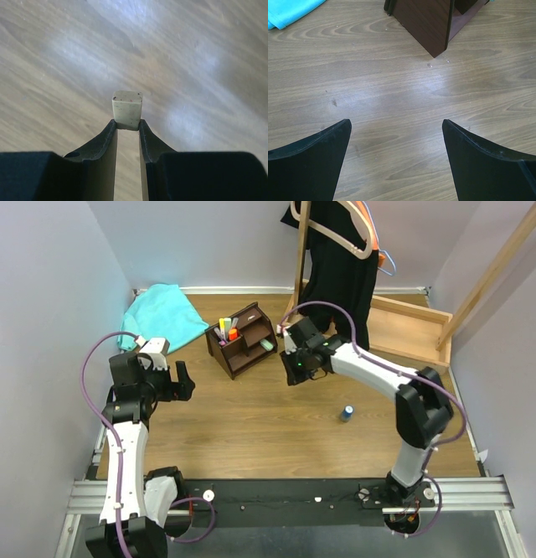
Q: Quick check: fingertips to the teal cloth seen at <289, 10>, along the approach axis, how far?
A: 21 cm.
Q: Should the TCP slide left or right to align with the teal cloth seen at <289, 10>?
A: Left.
